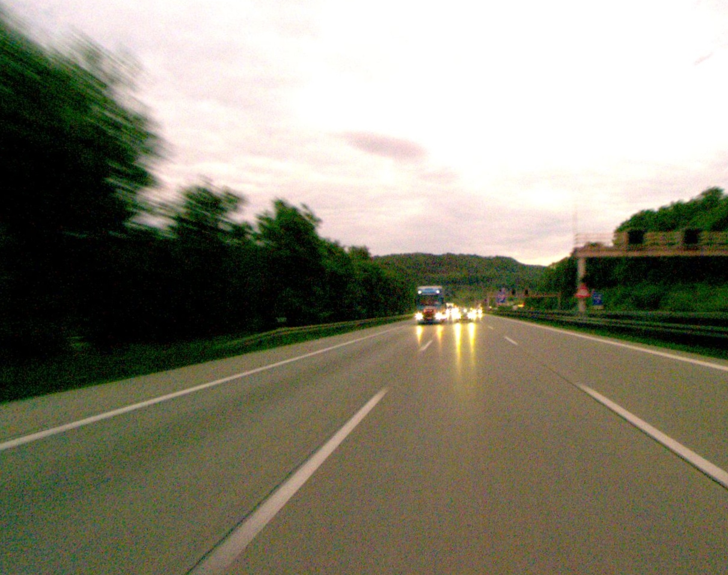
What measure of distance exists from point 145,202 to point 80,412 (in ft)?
51.4

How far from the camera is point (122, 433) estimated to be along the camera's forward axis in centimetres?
856

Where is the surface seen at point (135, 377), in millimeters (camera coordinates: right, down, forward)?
(-5826, 2410, 15652)

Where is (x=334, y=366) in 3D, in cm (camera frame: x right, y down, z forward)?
(-73, 237, 1656)

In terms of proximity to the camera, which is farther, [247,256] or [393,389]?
[247,256]

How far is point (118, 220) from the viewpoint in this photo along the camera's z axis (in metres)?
24.2

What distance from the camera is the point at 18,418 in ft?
34.1

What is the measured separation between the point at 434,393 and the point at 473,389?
33.1 inches

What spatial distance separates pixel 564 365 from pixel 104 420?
1058 cm

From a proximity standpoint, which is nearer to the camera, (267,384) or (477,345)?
(267,384)

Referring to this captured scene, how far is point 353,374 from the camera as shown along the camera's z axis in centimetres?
1428

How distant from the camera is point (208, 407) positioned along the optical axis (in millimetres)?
10394

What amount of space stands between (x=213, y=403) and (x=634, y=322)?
2031 cm

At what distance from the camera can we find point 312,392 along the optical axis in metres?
11.7

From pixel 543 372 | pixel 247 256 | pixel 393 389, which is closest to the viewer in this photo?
pixel 393 389

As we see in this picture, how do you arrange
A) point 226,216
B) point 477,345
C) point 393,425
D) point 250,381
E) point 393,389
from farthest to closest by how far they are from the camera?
point 226,216 → point 477,345 → point 250,381 → point 393,389 → point 393,425

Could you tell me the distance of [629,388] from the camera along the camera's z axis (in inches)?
390

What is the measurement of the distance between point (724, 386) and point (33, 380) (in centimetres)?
1452

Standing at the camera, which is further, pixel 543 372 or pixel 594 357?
pixel 594 357

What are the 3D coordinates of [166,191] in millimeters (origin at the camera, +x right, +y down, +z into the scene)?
(-8231, -4103, 25916)

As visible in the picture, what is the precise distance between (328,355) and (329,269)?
31451mm

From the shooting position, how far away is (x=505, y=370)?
13.8m

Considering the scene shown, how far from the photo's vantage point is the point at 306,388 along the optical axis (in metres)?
12.2
